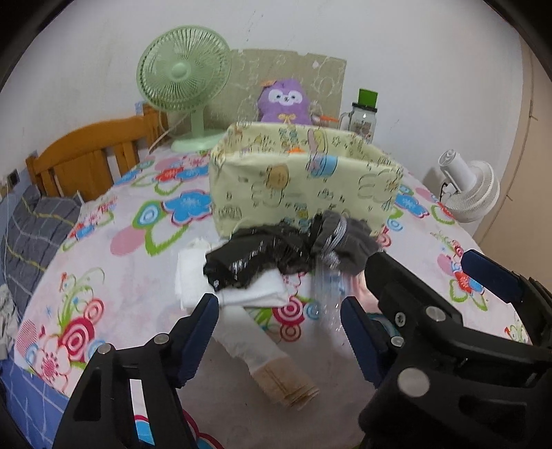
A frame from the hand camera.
Determine the additional camera distance of the surface at (205,155) over the surface at (207,203). 158 millimetres
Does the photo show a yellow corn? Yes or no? no
Find the distance between the surface at (379,181) and the pale yellow fabric storage box located at (304,187). 78 millimetres
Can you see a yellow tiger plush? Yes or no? no
